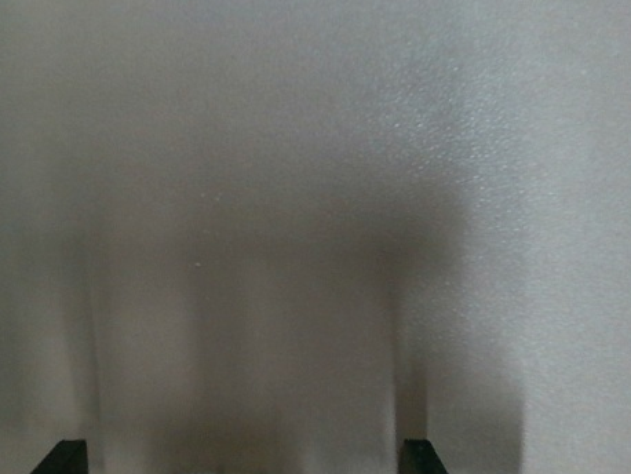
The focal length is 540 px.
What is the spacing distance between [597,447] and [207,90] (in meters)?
0.14

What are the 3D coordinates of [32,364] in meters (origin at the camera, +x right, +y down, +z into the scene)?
(-0.083, 0.037, 0.150)

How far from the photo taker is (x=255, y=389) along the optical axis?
146 millimetres

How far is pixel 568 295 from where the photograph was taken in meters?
0.14

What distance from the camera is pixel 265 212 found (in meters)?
0.14

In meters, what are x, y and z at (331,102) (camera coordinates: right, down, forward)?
(0.004, -0.034, 0.137)

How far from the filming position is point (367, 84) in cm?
13.6

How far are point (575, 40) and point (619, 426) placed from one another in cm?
9.7

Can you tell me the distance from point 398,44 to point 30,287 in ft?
0.40

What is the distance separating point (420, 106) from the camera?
13.6cm

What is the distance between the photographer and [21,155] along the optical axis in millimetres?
144

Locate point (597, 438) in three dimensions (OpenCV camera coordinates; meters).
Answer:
(0.073, 0.052, 0.141)

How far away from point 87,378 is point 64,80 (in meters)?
0.08

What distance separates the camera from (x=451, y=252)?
0.14m

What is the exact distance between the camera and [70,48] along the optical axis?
5.53 inches

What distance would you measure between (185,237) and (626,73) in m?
0.12

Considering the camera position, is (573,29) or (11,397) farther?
(11,397)

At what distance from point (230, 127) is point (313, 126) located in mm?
22

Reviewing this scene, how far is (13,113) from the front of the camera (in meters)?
0.14
